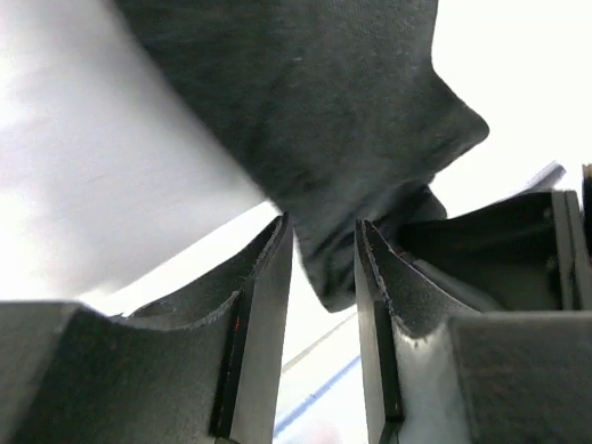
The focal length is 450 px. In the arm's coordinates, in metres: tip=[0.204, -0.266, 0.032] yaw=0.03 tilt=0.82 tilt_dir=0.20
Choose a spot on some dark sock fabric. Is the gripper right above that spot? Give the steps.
Dark sock fabric: pixel (282, 10)
Where the gripper would land: (273, 187)
Error right in the picture ≈ 0.010 m
Error up in the picture ≈ 0.064 m
Picture right, in the arm's axes = (cos(yaw), sin(yaw)) = (cos(0.03), sin(0.03)) = (1.000, 0.030)
Picture up, in the arm's axes = (-sin(yaw), cos(yaw)) = (-0.030, 1.000)
Move = error right × picture right + error up × picture up = 0.010 × (1.000, 0.030) + 0.064 × (-0.030, 1.000) = (0.008, 0.064) m
New position = tip + move = (0.204, -0.266) + (0.008, 0.064) = (0.212, -0.202) m
Distance to move = √(0.008² + 0.064²) = 0.064 m
Lined up (within 0.02 m)? 0.064 ≥ 0.02, so no
